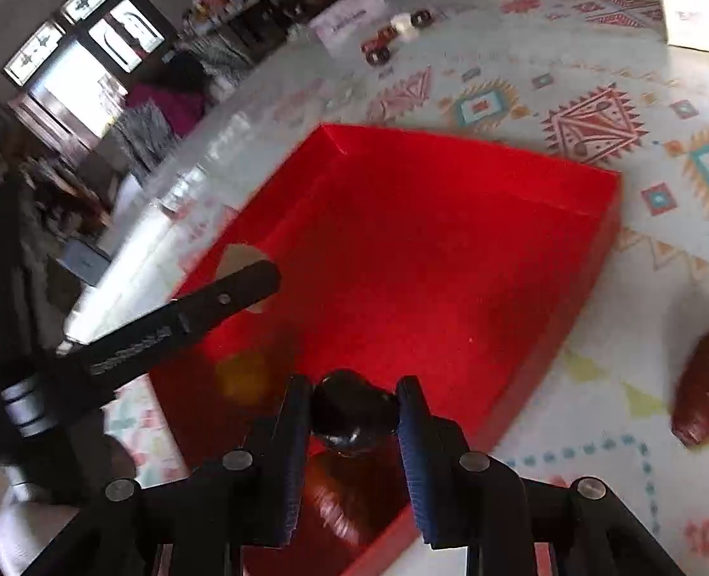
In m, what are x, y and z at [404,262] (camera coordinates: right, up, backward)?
(0.028, 0.014, -0.218)

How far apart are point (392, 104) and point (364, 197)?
125 mm

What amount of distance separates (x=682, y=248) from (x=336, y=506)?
0.631 ft

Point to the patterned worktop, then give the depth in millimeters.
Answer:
(674, 240), 140 millimeters

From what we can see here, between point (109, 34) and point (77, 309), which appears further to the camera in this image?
point (109, 34)

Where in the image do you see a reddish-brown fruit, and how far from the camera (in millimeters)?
[337,501], 135 millimeters

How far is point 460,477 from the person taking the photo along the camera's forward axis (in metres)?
0.073

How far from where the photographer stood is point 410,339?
19.0cm

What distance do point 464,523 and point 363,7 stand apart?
0.787m

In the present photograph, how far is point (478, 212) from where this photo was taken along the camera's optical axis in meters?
0.208

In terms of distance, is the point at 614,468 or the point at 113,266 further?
the point at 113,266

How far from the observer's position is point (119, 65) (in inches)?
148.66

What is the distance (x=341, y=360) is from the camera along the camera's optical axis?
0.670ft

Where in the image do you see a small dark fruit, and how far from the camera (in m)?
(354, 410), 0.109 m

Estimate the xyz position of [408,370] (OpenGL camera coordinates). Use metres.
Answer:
(0.026, -0.039, -0.181)

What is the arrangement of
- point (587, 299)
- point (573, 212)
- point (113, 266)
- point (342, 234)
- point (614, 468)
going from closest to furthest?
point (614, 468) < point (587, 299) < point (573, 212) < point (342, 234) < point (113, 266)

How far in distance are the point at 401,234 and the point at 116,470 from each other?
19.9cm

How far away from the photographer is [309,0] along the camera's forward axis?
268.7 centimetres

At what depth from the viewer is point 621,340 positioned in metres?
0.137

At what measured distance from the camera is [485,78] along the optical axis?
28.3 cm
